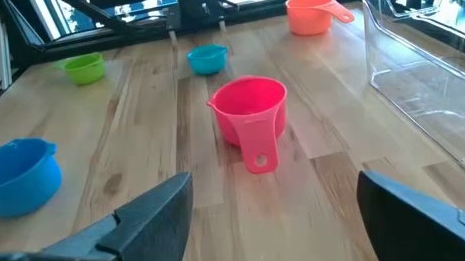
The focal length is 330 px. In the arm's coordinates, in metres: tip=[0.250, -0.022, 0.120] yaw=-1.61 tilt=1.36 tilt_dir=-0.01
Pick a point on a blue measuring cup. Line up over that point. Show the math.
Blue measuring cup: pixel (0, 186)
Spot straight below the gripper: below the image
Gap right in the image ≈ -0.239 m
Gap up in the image ≈ 0.123 m
Image right, in the arm's axes = (cos(yaw), sin(yaw)) = (cos(-1.61), sin(-1.61)) = (-0.039, -0.999)
Image up, in the arm's axes = (-sin(yaw), cos(yaw)) = (0.999, -0.039)
Move = gap right × image right + gap up × image up = -0.239 × (-0.039, -0.999) + 0.123 × (0.999, -0.039) = (0.132, 0.234) m
Goal = tip + move = (0.250, -0.022) + (0.132, 0.234) = (0.382, 0.212) m
Length of the move = √(0.132² + 0.234²) = 0.269 m
Lined up already (within 0.02 m)? 0.269 ≥ 0.02, so no
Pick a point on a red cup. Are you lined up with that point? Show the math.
Red cup: pixel (247, 104)
Spot straight below the gripper: below the image
Gap right in the image ≈ -0.027 m
Gap up in the image ≈ 0.251 m
Image right, in the arm's axes = (cos(yaw), sin(yaw)) = (cos(-1.61), sin(-1.61)) = (-0.039, -0.999)
Image up, in the arm's axes = (-sin(yaw), cos(yaw)) = (0.999, -0.039)
Move = gap right × image right + gap up × image up = -0.027 × (-0.039, -0.999) + 0.251 × (0.999, -0.039) = (0.252, 0.017) m
Goal = tip + move = (0.250, -0.022) + (0.252, 0.017) = (0.502, -0.005) m
Length of the move = √(0.252² + 0.017²) = 0.253 m
Lined up (within 0.02 m)? 0.253 ≥ 0.02, so no
